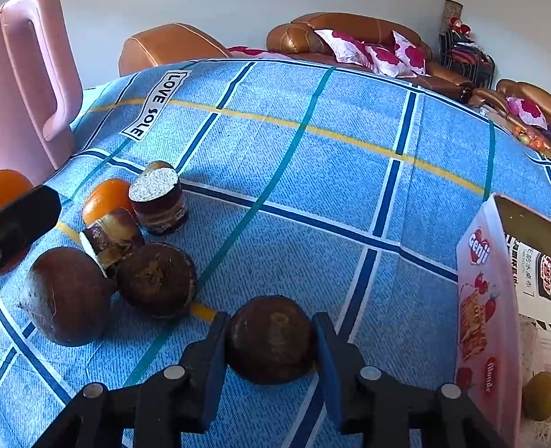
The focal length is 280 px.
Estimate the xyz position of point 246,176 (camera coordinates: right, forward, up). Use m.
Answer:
(-0.021, 0.197, 0.034)

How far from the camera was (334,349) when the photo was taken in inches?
3.40

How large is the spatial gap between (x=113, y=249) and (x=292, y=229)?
0.332 ft

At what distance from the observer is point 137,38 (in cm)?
85.4

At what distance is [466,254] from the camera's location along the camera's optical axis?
139 millimetres

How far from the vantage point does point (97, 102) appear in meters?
0.294

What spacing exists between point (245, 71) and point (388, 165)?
0.161 meters

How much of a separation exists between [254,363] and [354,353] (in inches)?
1.45

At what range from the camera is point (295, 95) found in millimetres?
218

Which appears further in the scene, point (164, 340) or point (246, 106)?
point (246, 106)

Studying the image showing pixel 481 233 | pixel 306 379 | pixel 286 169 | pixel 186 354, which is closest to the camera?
pixel 186 354

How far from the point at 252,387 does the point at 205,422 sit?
0.045 metres

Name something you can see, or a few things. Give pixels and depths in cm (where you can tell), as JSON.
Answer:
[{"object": "greenish fruit", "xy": [542, 395]}, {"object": "dark brown round fruit", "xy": [272, 346], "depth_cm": 9.4}, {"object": "big reddish-brown fruit", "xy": [66, 296], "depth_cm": 8.7}]

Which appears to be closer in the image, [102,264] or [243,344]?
[243,344]

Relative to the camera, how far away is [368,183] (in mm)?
186

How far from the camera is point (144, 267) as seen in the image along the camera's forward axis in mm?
116

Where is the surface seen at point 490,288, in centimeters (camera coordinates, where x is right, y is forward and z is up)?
(10.3, 10.0, -2.8)

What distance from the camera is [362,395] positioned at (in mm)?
65
